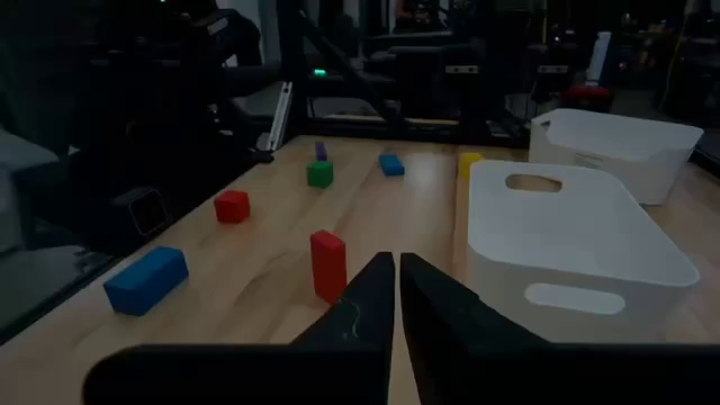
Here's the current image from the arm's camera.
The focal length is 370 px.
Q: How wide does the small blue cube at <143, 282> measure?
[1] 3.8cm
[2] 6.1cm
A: 1
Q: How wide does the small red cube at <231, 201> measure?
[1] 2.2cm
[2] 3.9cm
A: 2
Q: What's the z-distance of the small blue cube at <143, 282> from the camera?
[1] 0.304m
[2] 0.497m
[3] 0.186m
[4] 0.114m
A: 1
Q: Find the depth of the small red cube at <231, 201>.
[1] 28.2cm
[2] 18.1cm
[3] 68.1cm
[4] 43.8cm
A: 4
